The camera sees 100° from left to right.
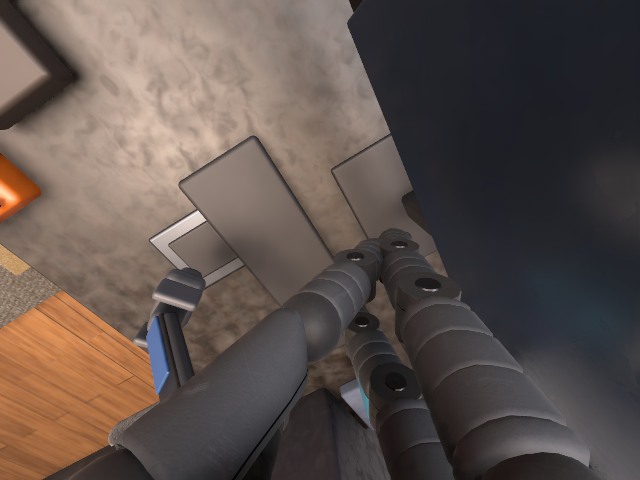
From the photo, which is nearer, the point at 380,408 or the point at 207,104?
the point at 380,408

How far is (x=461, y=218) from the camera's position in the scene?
239 millimetres

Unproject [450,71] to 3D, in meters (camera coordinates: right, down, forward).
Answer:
(0.072, -0.093, 0.148)

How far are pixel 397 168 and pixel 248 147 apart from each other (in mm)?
250

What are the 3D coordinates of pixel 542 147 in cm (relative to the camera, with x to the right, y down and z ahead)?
(9.7, -4.0, 11.8)

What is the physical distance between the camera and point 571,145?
10.4 centimetres

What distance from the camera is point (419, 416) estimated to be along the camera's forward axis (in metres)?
0.079

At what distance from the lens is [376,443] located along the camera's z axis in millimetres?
852

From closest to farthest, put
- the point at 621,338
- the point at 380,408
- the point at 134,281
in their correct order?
the point at 380,408 < the point at 621,338 < the point at 134,281

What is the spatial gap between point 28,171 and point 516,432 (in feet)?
2.005

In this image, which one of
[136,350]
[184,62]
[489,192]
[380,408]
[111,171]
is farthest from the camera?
[136,350]

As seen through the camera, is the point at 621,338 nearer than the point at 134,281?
Yes

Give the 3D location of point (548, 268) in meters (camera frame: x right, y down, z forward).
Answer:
(0.136, 0.017, 0.160)

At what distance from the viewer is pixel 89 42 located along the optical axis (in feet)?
1.154

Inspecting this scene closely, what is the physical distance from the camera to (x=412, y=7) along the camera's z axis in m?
0.149

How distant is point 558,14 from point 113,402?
2.352 m

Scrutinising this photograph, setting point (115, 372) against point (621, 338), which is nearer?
point (621, 338)

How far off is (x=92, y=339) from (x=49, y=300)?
291 mm

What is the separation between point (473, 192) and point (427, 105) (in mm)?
70

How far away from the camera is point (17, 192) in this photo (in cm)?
38.5

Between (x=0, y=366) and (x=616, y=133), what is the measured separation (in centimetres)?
238.2

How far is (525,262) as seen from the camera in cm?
18.0

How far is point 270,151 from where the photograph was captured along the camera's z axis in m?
0.438
